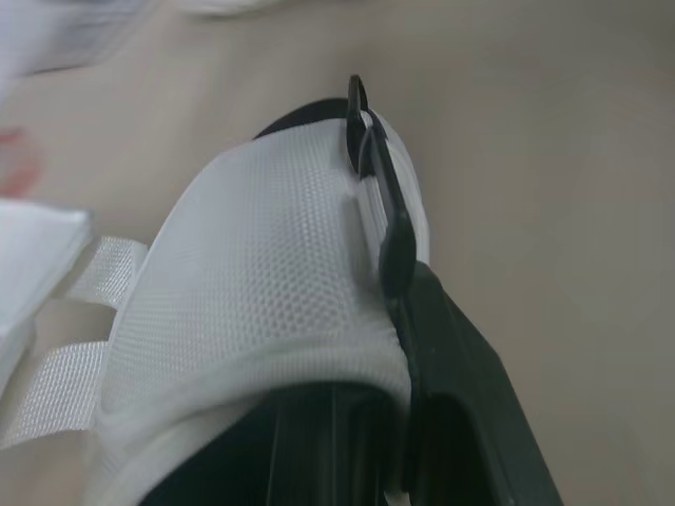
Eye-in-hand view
(1) Work out how far the spot at pixel [203, 428] is from the camera's viewpoint.
Solution: Along the camera's viewing axis, the spot at pixel [203, 428] is 63 mm out.
(2) how far is the spot at pixel [370, 353] from the sandal at [264, 295] in real life
Solution: Straight-line distance, the sandal at [264, 295] to the spot at pixel [370, 353]: 21 mm.
(3) Estimate the camera's range to the spot at pixel [243, 402].
Solution: The camera is separated from the spot at pixel [243, 402] by 61 mm.
(4) What distance separates the sandal at [264, 295] from the camera?
Solution: The range from the camera to the sandal at [264, 295] is 70 mm.
(5) How much is the distance from the spot at pixel [132, 349] to the spot at pixel [268, 302]?
Solution: A string stretched from the spot at pixel [132, 349] to the spot at pixel [268, 302] would measure 41 mm.
(6) the depth at the spot at pixel [207, 270]?
Solution: In camera coordinates, the spot at pixel [207, 270] has a depth of 82 mm.
